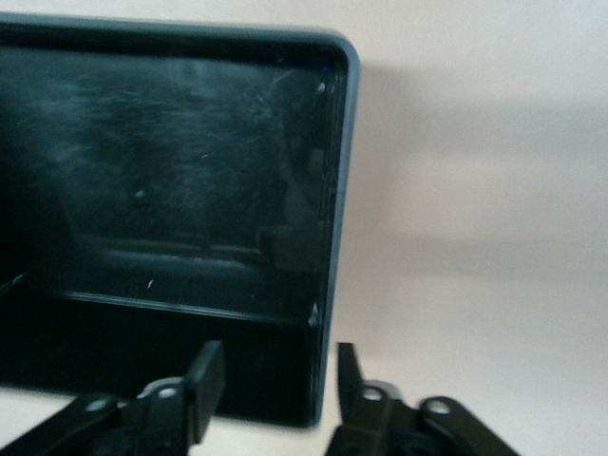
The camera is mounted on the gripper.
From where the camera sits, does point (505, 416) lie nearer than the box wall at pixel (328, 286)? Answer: No.
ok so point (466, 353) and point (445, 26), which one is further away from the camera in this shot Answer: Point (466, 353).
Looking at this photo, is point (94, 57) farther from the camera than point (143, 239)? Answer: No.
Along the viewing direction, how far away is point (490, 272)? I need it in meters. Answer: 0.298 m.
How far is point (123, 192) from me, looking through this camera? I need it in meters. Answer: 0.299 m.
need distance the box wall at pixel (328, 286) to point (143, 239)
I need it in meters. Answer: 0.194 m.
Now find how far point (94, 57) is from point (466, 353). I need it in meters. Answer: 0.388 m.
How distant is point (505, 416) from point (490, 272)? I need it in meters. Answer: 0.177 m.
